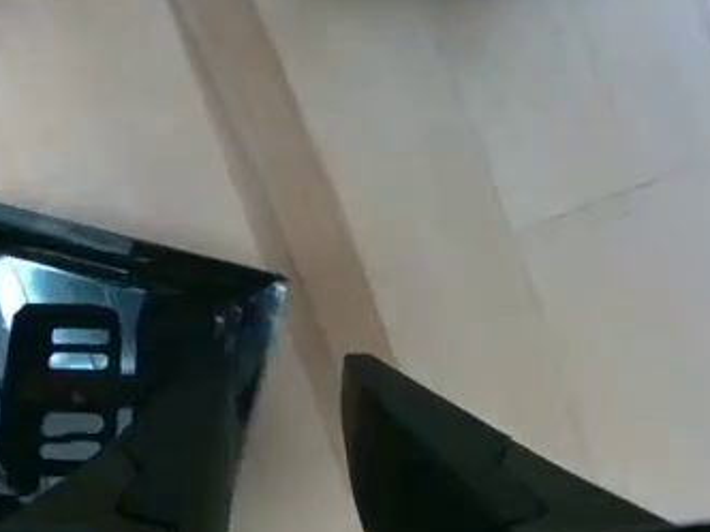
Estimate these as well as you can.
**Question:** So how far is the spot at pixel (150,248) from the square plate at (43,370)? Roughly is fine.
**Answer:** Close to 29 millimeters.

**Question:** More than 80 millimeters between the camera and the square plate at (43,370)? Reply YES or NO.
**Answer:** YES.

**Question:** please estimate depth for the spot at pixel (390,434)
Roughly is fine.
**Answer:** About 85 millimeters.

